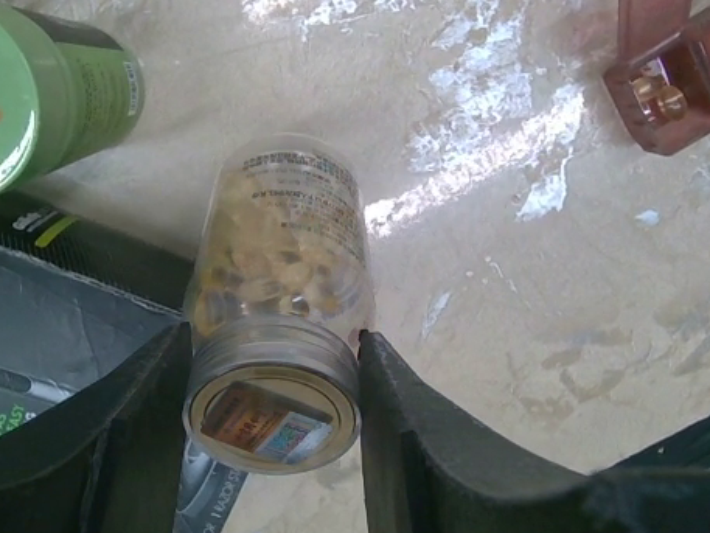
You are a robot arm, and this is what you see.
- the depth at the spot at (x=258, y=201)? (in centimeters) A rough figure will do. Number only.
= 16
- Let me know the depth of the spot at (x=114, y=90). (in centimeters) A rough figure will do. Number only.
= 19
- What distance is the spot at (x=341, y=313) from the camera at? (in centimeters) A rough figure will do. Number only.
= 14
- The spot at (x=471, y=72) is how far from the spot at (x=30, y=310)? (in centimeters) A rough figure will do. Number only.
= 19
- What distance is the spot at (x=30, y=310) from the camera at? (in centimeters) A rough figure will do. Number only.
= 20
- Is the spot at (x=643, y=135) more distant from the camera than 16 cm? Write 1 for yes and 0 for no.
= 1
